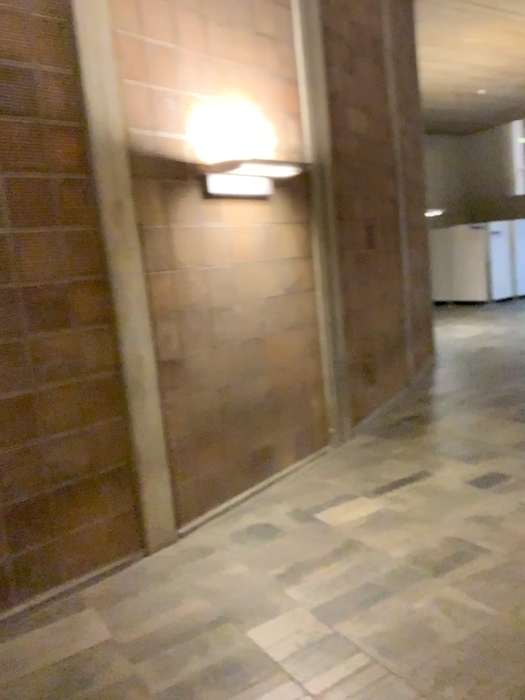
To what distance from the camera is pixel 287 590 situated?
279cm

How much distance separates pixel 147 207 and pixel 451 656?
8.50 feet

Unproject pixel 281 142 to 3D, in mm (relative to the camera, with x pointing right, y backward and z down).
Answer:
(132, -4305, -1503)

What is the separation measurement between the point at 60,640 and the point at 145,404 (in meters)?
1.21

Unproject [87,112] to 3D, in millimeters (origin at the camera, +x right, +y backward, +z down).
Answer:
(-891, -2982, -1193)

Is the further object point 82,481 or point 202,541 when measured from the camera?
point 202,541

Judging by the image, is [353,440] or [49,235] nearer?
[49,235]

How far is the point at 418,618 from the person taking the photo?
8.15 ft

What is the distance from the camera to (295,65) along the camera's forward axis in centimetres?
434

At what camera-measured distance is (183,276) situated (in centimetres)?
351

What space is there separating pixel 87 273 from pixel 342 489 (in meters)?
2.14

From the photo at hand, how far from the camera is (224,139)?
12.3ft

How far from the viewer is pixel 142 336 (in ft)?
10.6

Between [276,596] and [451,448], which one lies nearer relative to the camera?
[276,596]

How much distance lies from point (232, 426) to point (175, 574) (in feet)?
3.60

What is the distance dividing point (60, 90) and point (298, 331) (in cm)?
229

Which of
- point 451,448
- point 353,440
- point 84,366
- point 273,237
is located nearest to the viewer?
point 84,366

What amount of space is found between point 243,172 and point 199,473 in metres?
1.88

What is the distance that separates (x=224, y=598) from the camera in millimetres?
2771

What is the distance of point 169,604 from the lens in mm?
2775

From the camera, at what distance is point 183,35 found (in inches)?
137

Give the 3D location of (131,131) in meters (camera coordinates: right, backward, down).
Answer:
(-0.71, -3.18, -1.17)

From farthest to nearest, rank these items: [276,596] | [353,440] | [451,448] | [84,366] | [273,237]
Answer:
[353,440] > [451,448] > [273,237] > [84,366] > [276,596]
